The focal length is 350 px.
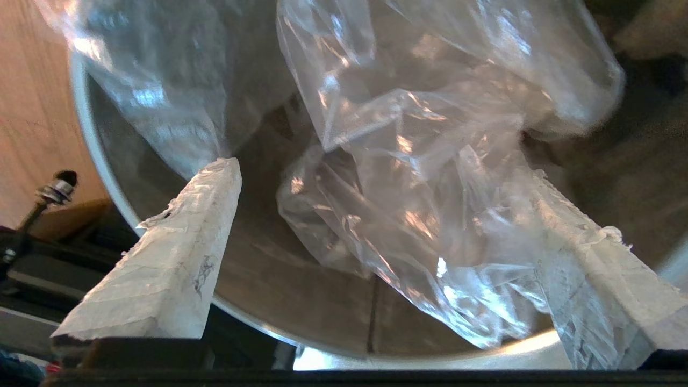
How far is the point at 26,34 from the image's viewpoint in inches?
17.01

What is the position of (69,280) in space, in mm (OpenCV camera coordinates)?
(-285, 88, 355)

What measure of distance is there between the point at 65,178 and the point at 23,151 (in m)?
0.223

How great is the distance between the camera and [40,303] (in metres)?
0.338

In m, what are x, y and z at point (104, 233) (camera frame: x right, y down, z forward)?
(-0.303, 0.048, 0.432)

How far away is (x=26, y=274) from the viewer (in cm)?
34.9

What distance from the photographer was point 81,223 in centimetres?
45.5

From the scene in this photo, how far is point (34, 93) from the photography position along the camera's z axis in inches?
19.12

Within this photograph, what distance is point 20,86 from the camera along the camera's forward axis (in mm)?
482

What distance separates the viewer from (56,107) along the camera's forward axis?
0.494 metres

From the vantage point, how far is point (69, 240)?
1.364ft

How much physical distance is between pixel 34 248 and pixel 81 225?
3.00 inches

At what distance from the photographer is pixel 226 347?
0.410 metres

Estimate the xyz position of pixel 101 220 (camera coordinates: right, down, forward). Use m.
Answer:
(-0.323, 0.034, 0.455)
